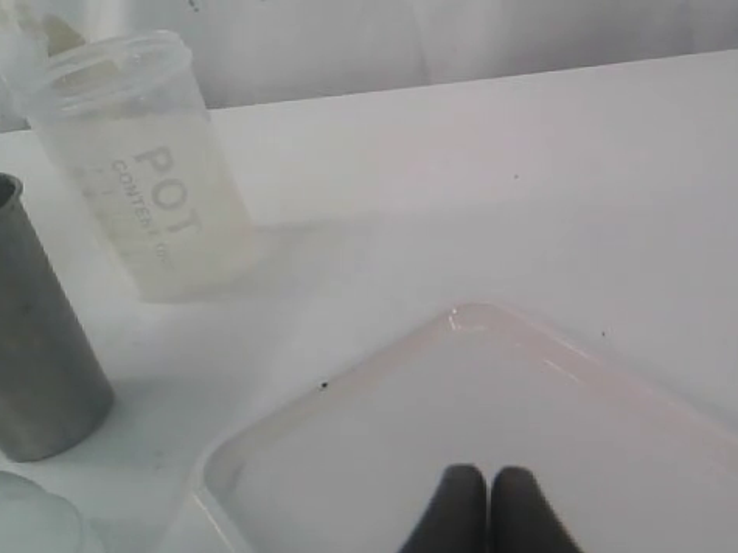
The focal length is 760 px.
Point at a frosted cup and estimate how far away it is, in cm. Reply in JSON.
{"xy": [114, 107], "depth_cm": 41.8}
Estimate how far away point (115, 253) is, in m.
0.475
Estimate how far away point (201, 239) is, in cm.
47.9
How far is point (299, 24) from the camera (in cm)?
76.7
